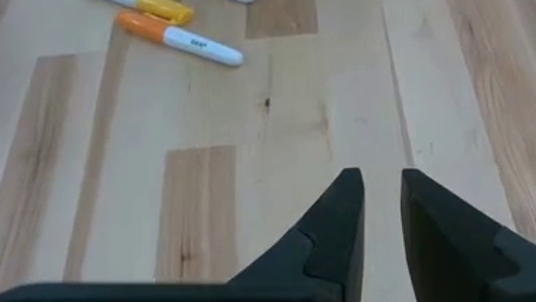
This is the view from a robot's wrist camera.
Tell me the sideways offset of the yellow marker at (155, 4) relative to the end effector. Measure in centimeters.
12.7 centimeters left to line up with the yellow marker at (155, 4).
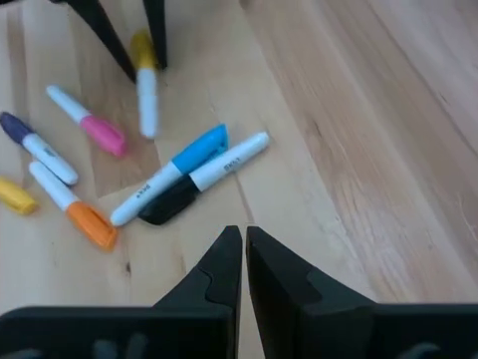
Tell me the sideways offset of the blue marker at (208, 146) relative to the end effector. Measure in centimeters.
1.2 centimeters left to line up with the blue marker at (208, 146).
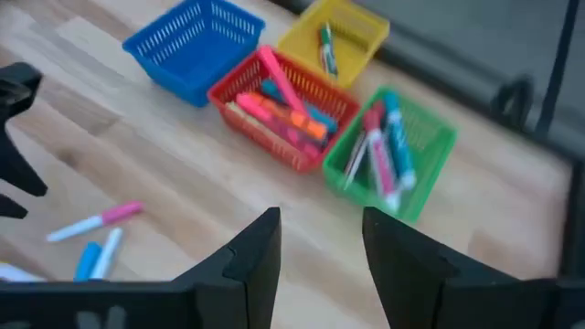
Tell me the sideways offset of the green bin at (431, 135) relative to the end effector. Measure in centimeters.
17.0 centimeters right to line up with the green bin at (431, 135).
